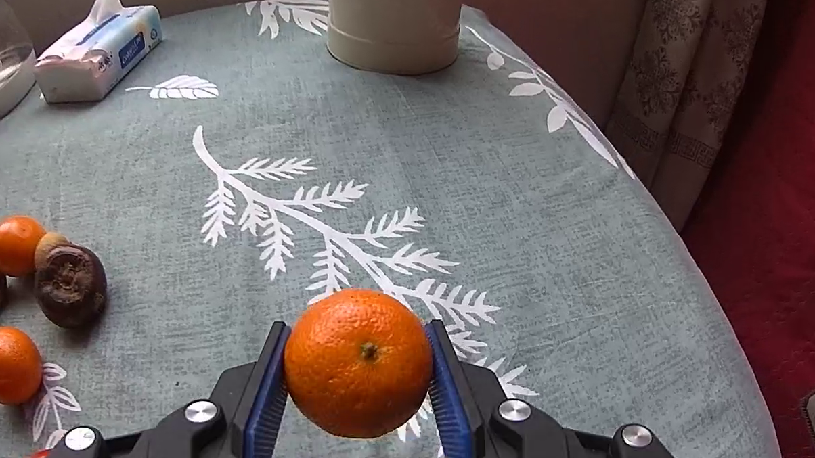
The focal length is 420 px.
- To reach the round orange near (13,241), which way would the smooth orange fruit near (355,358) need to slide across the image, right or left?
- Left
- Up or down in the image: which way must the smooth orange fruit near (355,358) move to reach the round orange near (13,241)?
- Up
- Based on the photo, is the smooth orange fruit near (355,358) too wide to grip with fingers that open to 1.5 centimetres? (Y/N)
- Y
- Relative to the round orange near (13,241), is the smooth orange fruit near (355,358) farther from or closer to the camera?
- Closer
